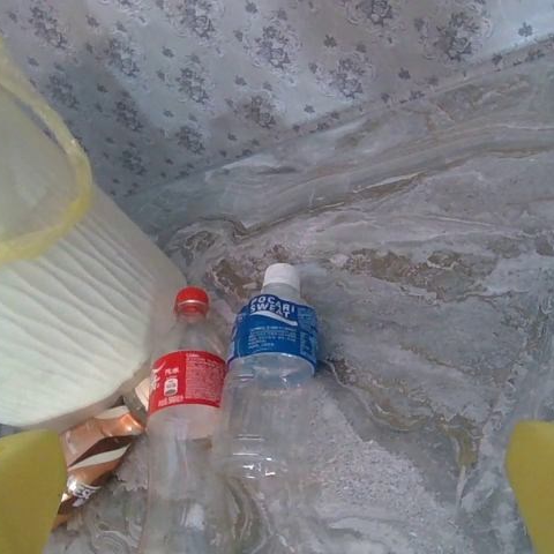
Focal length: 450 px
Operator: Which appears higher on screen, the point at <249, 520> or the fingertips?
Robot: The fingertips are higher in the picture.
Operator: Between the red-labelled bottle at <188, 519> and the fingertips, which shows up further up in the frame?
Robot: The fingertips are further up in the frame.
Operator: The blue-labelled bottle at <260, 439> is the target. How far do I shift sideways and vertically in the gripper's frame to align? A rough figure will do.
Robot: Left: 1 centimetre / down: 15 centimetres.
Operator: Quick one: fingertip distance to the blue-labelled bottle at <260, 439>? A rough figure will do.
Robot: About 22 centimetres.
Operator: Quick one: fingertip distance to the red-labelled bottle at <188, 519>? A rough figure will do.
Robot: About 29 centimetres.
